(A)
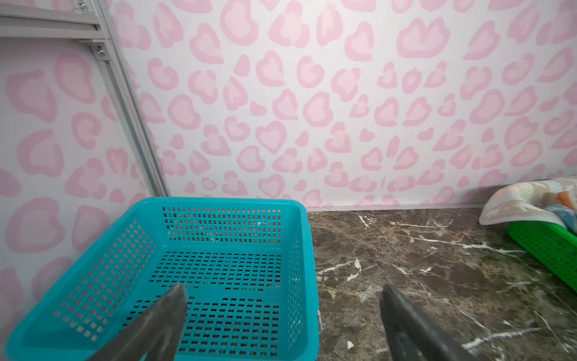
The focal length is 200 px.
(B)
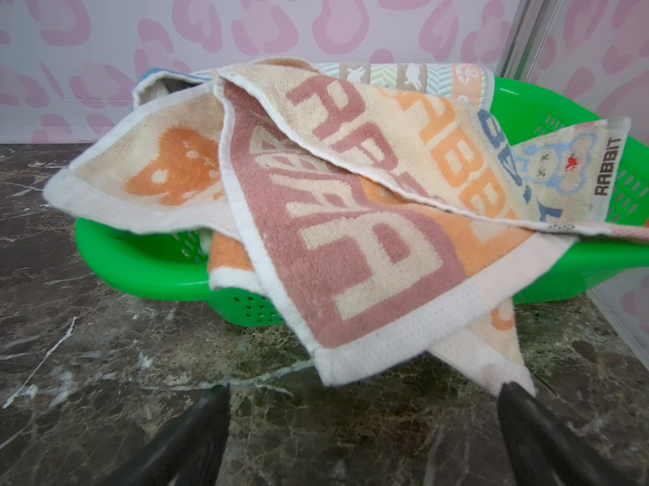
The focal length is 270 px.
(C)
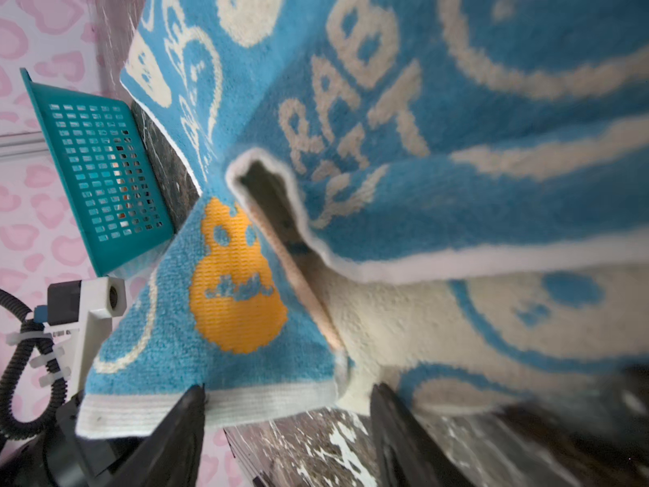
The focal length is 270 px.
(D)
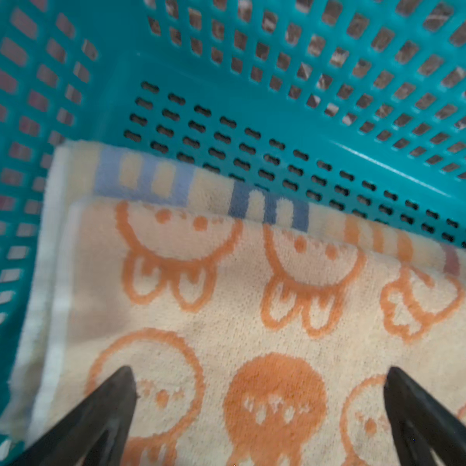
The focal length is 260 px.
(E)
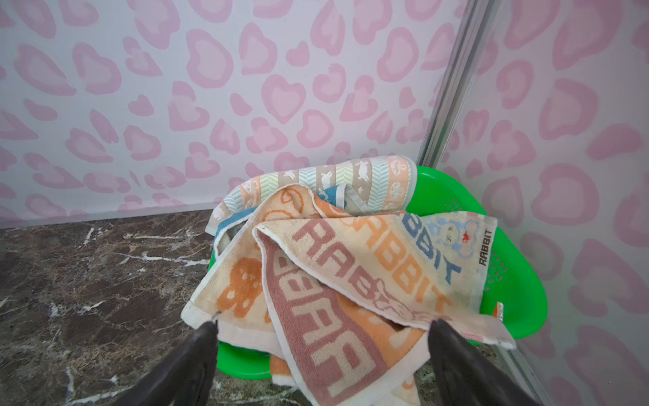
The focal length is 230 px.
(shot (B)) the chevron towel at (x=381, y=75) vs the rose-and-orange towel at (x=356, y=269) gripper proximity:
rose-and-orange towel
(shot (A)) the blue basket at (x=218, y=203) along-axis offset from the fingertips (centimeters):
29
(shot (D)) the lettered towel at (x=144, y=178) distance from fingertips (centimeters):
9
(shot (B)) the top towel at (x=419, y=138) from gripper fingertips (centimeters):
17
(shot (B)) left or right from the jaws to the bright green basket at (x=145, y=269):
left
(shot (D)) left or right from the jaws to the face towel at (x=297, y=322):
right
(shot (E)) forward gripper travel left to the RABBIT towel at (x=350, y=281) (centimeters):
13
